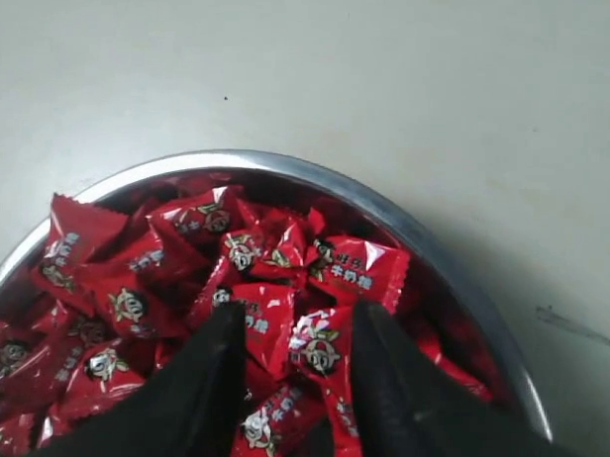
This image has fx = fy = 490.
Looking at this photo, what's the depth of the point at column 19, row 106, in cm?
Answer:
Roughly 27.6cm from the viewpoint.
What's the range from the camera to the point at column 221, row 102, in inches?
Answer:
Depth: 9.2in.
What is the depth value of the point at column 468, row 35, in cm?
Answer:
Looks like 20.0cm.
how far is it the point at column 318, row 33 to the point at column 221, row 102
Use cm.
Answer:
About 5.6cm.
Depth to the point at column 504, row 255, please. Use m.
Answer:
I'd estimate 0.178m.
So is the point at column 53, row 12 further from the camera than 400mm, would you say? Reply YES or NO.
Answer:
NO
